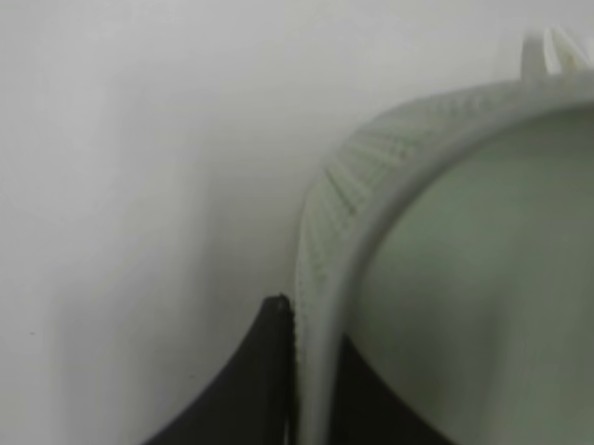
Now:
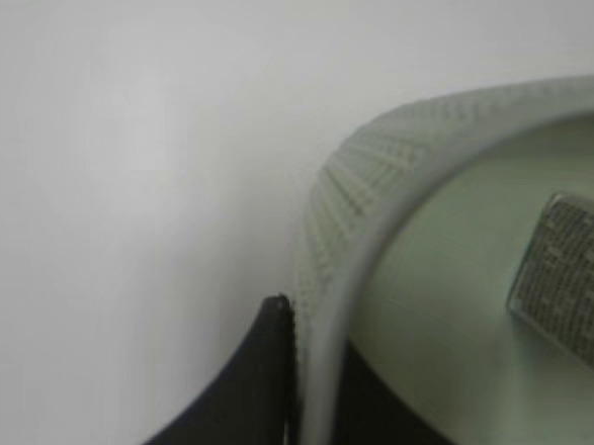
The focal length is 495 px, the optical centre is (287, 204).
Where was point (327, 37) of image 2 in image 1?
out of view
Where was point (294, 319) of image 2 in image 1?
on the gripper
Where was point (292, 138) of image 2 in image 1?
out of view
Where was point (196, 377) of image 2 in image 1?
[170, 147]
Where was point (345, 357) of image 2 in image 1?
on the gripper
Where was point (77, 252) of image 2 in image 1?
out of view
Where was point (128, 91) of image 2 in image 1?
out of view
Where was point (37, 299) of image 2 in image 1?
out of view
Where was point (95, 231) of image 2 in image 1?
out of view
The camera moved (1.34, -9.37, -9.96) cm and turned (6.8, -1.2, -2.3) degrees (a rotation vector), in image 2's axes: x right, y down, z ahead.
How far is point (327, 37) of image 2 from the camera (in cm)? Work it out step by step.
Match in image 1: out of view, so can't triangulate
Depth: about 27.1 cm
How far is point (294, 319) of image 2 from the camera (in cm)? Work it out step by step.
Match in image 1: it moves with the camera, so can't triangulate
Depth: about 10.7 cm
